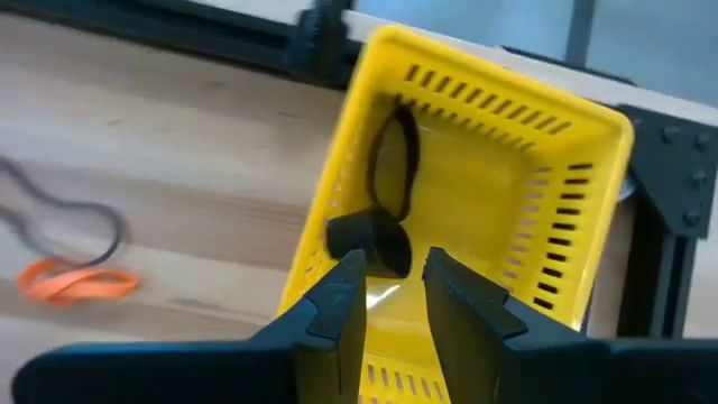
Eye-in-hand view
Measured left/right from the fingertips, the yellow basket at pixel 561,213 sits 8.0 centimetres right.
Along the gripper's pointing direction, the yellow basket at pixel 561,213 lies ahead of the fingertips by 6.1 centimetres.
